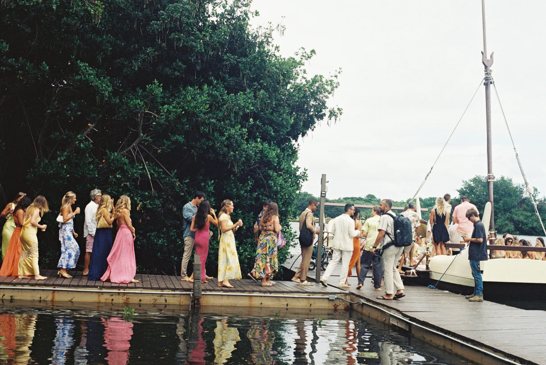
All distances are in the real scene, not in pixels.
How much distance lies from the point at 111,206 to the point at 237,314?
12.0 feet

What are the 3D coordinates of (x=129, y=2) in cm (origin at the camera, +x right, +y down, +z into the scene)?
(-403, -506, 1466)

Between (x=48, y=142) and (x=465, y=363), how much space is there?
498 inches

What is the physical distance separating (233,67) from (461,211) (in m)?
8.33

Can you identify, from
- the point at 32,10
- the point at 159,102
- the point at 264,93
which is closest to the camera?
the point at 32,10

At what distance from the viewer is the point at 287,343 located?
798 cm

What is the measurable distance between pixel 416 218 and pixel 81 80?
10272 mm

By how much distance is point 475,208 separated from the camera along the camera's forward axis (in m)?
11.9

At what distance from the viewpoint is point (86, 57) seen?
13852mm

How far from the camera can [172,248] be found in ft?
50.5

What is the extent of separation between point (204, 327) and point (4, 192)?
854 cm

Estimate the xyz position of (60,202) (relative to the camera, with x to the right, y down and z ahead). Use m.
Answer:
(-5.63, 0.54, 13.83)

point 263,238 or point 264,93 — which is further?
point 264,93

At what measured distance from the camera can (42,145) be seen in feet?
48.9

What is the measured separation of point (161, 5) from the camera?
15102 mm

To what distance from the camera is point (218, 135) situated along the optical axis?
1493cm

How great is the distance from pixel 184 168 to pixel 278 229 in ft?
18.6

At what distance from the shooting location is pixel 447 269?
13742 mm

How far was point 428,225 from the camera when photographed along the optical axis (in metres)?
17.2

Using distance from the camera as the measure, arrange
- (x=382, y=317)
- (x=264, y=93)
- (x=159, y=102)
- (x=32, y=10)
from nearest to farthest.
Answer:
(x=382, y=317), (x=32, y=10), (x=159, y=102), (x=264, y=93)

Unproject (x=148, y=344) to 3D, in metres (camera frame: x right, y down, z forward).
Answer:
(-1.80, 2.33, 7.52)

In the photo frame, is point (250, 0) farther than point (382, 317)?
Yes

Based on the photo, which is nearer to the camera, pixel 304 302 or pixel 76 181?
pixel 304 302
